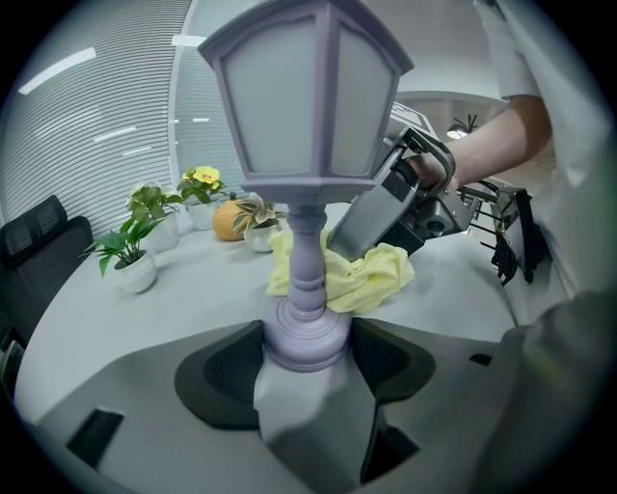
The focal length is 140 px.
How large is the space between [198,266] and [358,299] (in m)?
0.22

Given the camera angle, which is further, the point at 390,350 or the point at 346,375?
the point at 346,375

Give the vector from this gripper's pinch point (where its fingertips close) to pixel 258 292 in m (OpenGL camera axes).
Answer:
(-0.062, 0.005, -0.039)

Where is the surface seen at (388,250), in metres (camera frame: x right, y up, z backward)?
(0.055, -0.002, -0.094)

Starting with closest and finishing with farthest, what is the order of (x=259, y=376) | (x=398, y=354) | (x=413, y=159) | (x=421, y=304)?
(x=398, y=354)
(x=259, y=376)
(x=413, y=159)
(x=421, y=304)

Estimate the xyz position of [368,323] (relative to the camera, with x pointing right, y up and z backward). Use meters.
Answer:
(0.037, -0.047, -0.080)

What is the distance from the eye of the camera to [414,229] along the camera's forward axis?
141 mm

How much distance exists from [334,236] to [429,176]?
0.11 m

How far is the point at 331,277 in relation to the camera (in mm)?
89

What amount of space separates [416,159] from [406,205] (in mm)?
63

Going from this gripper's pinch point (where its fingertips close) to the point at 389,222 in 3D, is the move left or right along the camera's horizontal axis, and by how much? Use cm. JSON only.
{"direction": "right", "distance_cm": 4.5}

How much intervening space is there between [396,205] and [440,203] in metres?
0.07

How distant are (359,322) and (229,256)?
0.21 metres

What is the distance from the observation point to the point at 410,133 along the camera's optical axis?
8.7 centimetres

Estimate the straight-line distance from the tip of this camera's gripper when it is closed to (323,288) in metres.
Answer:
0.03

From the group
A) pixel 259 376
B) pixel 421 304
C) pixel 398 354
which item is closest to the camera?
pixel 398 354

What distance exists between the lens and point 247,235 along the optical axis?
0.20 metres

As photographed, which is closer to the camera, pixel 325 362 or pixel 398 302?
pixel 325 362

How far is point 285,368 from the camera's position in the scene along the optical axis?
0.277 feet

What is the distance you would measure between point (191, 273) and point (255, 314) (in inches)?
5.11

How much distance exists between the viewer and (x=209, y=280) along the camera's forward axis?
0.16m

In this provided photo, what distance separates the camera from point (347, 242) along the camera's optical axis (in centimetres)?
9.3

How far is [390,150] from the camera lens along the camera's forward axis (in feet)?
0.32

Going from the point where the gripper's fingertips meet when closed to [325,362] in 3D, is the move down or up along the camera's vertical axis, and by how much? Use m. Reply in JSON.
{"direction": "down", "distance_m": 0.023}

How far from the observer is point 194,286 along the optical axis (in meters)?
0.15

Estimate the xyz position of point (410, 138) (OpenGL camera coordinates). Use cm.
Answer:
(8.6, 9.3, -9.1)

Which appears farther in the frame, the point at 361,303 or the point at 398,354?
the point at 361,303
